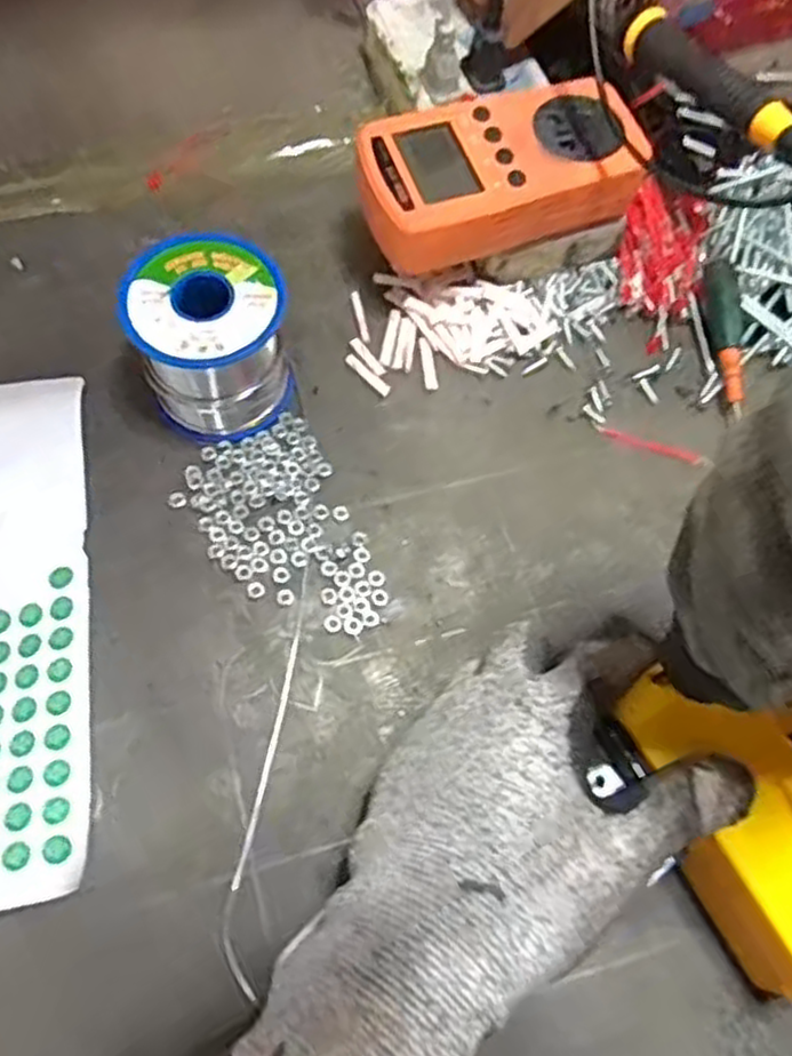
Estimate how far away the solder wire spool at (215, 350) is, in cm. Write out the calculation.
Edges: (205, 232), (205, 442)
True size ≈ 9.2 cm
Size in the image = 442 - 232 = 210 px
Focal length ≈ 820 px
Depth = focal length · true size / size in the image = 820 · 9.2 / 210 = 35.9 cm
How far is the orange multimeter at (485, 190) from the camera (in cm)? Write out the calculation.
Edges: (361, 210), (647, 137)
True size ≈ 13.8 cm
Size in the image = √((647 - 361)² + (210 - 137)²) = 295 px
Depth = focal length · true size / size in the image = 820 · 13.8 / 295 = 38.4 cm
